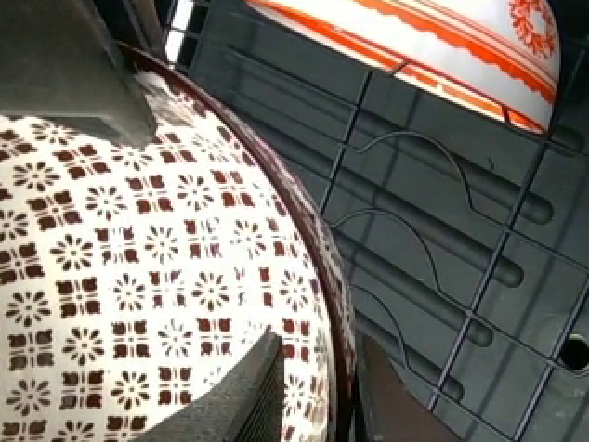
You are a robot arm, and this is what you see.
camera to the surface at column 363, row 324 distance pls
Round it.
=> 0.36 m.
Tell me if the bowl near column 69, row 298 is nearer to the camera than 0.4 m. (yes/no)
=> Yes.
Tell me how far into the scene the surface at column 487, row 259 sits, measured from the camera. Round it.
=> 0.31 m.
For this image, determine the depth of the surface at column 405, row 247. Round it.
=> 0.34 m.
